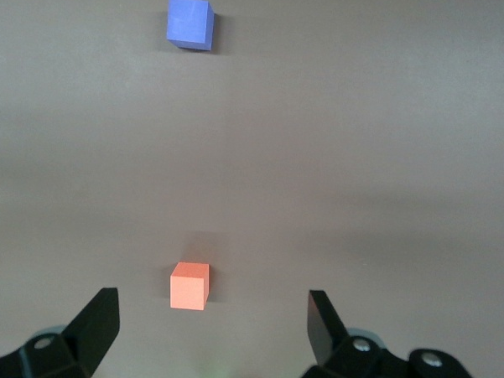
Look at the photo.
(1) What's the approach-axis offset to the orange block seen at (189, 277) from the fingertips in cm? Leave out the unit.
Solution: 39.7
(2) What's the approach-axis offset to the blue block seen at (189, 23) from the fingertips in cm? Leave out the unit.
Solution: 35.2
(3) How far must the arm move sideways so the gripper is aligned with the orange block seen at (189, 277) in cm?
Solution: left: 7.1
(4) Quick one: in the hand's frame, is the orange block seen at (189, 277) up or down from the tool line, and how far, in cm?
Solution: down: 16.5
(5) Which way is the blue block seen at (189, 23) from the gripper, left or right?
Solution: left
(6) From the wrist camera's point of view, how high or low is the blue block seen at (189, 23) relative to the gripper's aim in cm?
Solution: up: 25.2
